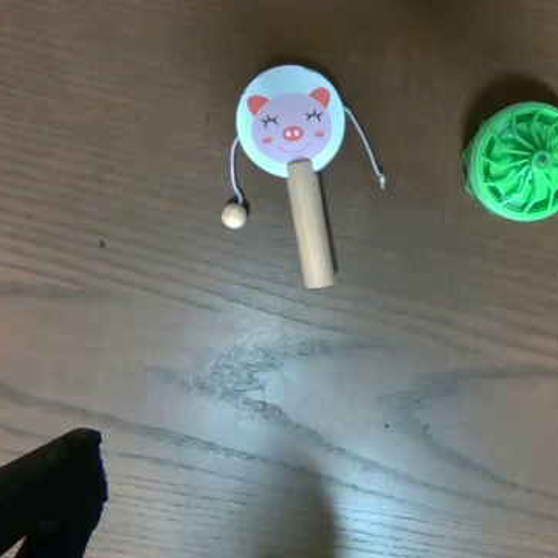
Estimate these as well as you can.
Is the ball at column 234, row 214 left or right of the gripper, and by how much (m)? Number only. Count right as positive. -0.048
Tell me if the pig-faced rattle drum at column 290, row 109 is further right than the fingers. No
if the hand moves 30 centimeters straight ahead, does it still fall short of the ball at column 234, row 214 No
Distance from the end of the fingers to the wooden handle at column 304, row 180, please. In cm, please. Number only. 15.7
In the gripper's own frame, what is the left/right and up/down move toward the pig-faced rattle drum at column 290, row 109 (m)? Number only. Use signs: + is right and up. (-0.021, 0.041)
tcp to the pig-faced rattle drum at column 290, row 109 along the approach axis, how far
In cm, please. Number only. 16.8
